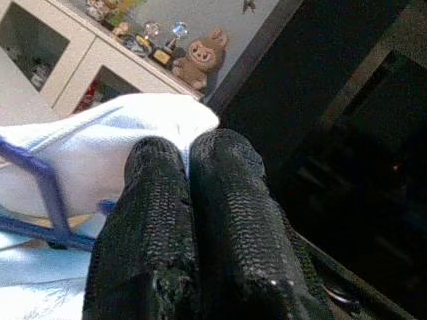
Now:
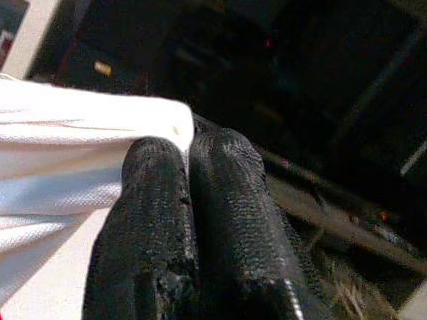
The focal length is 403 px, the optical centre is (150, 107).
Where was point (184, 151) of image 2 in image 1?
on the gripper
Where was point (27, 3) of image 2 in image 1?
hidden
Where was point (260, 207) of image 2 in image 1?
on the gripper
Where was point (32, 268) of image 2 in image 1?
out of view
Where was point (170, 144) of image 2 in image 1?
on the gripper
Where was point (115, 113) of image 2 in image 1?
moved
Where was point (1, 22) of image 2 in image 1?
hidden
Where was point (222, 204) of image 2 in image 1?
on the gripper
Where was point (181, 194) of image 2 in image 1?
on the gripper
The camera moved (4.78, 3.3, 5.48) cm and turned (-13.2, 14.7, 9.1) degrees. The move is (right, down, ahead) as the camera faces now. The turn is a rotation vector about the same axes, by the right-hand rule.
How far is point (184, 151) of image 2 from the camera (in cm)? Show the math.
Match in image 1: it moves with the camera, so can't triangulate
Estimated depth: about 9.3 cm
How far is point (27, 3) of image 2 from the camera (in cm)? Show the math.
Match in image 1: hidden, so can't triangulate
Estimated depth: about 109.3 cm
